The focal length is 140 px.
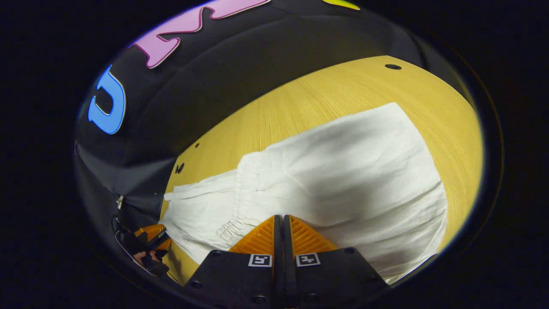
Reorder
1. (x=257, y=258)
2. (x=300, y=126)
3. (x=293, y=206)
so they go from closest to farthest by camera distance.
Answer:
(x=257, y=258), (x=293, y=206), (x=300, y=126)

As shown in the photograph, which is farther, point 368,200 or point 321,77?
point 321,77

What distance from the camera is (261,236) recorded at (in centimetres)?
10.2

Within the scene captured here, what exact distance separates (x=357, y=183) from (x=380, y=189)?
30 mm

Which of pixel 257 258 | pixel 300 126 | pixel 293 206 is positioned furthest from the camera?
pixel 300 126

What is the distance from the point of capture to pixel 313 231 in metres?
0.107

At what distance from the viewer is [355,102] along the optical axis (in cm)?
21.1

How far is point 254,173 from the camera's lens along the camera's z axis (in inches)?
8.46

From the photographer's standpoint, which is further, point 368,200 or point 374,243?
point 368,200

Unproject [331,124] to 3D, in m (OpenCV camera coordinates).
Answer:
(0.083, -0.056, 0.186)

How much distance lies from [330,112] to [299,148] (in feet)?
0.361

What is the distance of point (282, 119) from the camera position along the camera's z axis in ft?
0.950

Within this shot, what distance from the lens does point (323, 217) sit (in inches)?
5.30

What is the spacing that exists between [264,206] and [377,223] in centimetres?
14.4

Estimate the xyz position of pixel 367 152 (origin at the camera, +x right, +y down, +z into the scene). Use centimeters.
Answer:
(11.5, -0.8, 14.4)

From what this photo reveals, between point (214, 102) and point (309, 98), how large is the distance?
0.299 meters

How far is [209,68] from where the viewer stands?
0.268 meters

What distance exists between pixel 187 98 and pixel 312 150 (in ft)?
1.352

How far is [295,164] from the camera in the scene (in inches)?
7.28

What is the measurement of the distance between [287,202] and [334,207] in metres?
0.060

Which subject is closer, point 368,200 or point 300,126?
point 368,200

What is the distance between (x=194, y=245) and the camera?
0.200 m

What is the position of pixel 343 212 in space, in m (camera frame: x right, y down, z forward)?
(0.075, 0.068, 0.126)
